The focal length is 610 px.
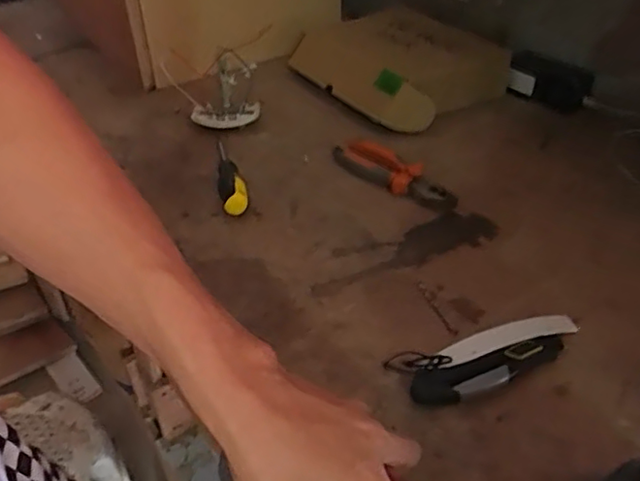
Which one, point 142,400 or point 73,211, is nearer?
point 73,211

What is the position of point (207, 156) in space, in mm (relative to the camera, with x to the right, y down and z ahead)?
(-150, -111, 806)

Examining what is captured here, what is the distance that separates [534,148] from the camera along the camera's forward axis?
2.829 feet

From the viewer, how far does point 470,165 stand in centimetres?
81.1

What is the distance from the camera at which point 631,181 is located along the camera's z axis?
0.77m

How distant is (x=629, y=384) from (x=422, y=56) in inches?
25.23

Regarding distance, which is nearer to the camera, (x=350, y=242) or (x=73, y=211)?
(x=73, y=211)

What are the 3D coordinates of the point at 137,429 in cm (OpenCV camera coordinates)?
(-43.3, 44.7, 143.9)

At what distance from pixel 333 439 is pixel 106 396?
4.399 ft

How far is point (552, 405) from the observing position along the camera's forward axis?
500 mm

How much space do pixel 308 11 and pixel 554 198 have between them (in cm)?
62.4

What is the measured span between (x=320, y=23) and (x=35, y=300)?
1.05m

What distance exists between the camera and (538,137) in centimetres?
88.6

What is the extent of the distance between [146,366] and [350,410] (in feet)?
2.67

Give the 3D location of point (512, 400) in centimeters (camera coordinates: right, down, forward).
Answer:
(16.0, 13.2, 50.4)

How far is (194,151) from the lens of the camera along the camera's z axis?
0.82 metres

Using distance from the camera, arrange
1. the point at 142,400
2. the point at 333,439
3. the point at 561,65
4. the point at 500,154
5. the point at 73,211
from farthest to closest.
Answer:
the point at 142,400
the point at 561,65
the point at 500,154
the point at 333,439
the point at 73,211

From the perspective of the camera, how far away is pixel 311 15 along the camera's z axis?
114.0cm

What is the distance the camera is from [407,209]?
2.372 ft

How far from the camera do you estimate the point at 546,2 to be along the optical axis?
0.94 metres

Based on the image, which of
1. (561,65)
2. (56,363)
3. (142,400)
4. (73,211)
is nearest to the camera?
(73,211)

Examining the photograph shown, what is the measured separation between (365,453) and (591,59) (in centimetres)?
80.8

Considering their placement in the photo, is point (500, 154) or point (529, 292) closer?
point (529, 292)
